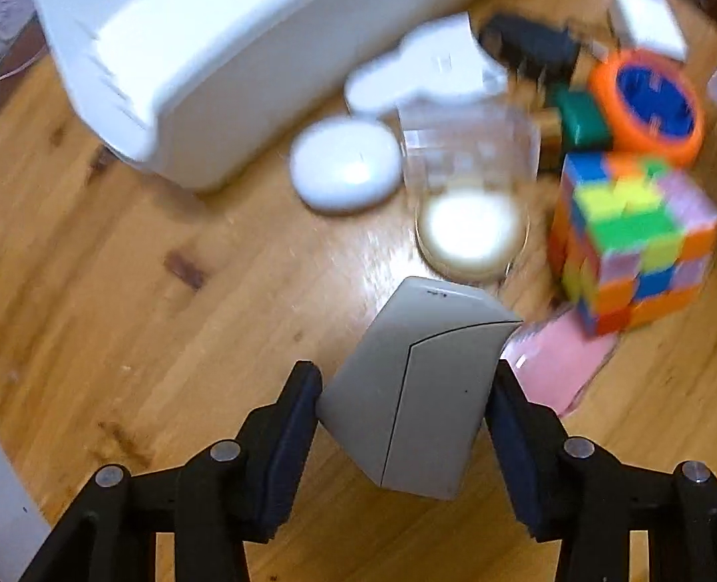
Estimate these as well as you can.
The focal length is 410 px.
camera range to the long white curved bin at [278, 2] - 13 centimeters
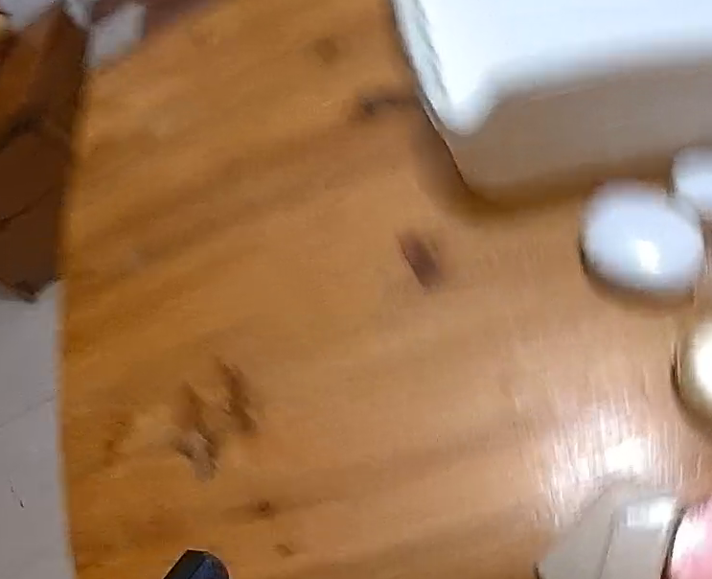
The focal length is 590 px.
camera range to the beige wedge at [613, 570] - 17 centimeters
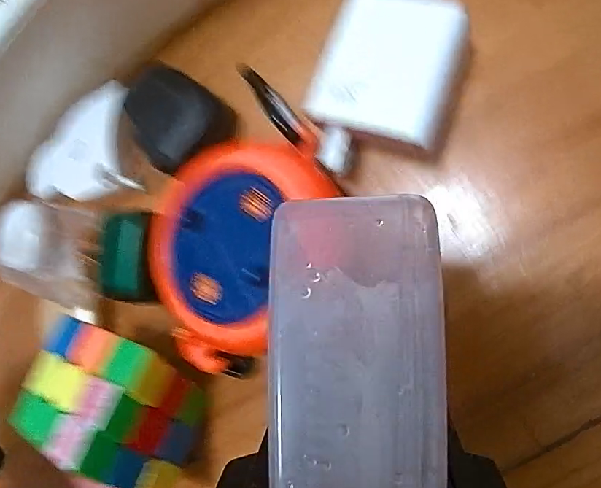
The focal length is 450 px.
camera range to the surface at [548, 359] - 15 centimeters
